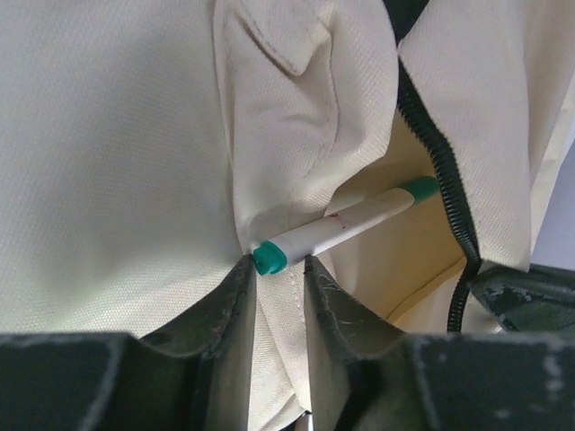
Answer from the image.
the spot at x=104, y=21 depth estimate:
9 cm
white pen position in the image:
x=350, y=220
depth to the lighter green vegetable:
Can't see any lighter green vegetable
